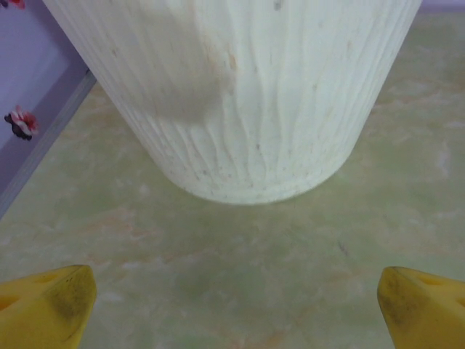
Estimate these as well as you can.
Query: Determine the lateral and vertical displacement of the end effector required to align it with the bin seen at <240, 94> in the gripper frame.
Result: Right 0.1 cm, then up 3.8 cm
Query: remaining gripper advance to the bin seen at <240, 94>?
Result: 7.4 cm
